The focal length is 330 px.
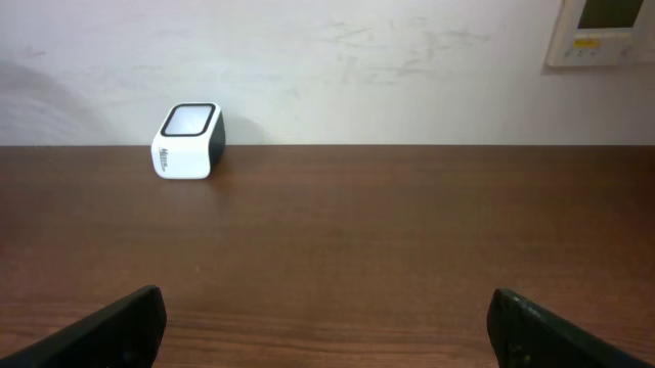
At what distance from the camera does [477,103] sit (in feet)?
1.96

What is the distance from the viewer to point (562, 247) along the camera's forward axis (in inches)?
14.59

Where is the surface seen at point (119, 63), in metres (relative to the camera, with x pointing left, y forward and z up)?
(0.365, 0.584, 0.211)

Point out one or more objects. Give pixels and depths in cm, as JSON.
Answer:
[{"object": "wall panel", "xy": [607, 30], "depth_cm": 53.0}, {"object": "scanner", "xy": [188, 142], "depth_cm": 50.2}]

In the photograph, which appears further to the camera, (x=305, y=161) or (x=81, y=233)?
(x=305, y=161)

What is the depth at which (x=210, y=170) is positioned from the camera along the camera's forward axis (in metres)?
0.52

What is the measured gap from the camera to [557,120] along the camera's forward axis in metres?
0.61

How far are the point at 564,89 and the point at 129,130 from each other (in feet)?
2.66

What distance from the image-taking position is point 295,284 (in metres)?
0.33

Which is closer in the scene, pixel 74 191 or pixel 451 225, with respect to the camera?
pixel 451 225

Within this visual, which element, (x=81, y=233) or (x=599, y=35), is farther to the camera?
(x=599, y=35)

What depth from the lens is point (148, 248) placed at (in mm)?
380

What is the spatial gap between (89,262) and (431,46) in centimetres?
57.3

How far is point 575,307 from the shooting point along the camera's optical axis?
0.30m

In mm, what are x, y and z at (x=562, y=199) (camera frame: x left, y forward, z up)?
(-332, 459, -24)

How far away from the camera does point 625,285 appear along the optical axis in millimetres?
321

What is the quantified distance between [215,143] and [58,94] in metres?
0.34
